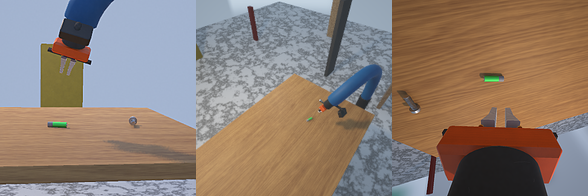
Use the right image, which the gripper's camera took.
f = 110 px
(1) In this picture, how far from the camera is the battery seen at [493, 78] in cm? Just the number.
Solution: 27.3
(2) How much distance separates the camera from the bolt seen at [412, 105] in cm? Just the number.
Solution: 28.8
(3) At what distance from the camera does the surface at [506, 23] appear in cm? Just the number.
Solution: 19.9
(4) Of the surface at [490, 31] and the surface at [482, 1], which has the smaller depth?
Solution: surface at [482, 1]
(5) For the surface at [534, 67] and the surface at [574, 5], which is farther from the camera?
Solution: surface at [534, 67]
